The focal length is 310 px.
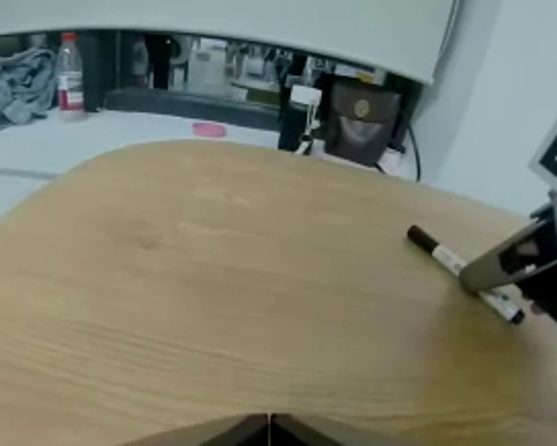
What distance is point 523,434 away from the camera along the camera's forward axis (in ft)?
0.454

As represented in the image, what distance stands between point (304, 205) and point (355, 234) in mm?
68

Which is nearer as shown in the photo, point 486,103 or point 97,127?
point 486,103

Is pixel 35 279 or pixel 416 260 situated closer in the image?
pixel 35 279

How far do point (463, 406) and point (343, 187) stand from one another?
0.316 m

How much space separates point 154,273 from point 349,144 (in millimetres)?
691

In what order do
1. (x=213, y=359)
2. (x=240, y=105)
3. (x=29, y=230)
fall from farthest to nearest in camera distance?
(x=240, y=105), (x=29, y=230), (x=213, y=359)

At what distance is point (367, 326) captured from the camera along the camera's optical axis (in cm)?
20.2

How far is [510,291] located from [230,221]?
298 millimetres

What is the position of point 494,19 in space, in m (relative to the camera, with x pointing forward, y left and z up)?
(0.507, -0.435, 0.422)

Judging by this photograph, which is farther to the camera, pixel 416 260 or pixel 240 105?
pixel 240 105

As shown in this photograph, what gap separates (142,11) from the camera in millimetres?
661

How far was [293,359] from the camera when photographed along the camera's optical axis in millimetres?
167

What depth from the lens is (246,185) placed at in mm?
368

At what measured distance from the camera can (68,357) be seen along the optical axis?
13.5cm

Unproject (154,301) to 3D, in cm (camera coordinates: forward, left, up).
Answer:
(18.3, 7.9, -4.9)

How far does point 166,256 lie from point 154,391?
0.366 ft

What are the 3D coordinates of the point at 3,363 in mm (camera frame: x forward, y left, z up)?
(119, 147, -71)

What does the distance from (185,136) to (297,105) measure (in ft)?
0.926

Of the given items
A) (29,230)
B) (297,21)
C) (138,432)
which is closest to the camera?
(138,432)

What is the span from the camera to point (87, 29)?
0.693 m

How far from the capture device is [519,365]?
0.191 m

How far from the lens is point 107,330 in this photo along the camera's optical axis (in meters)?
0.156
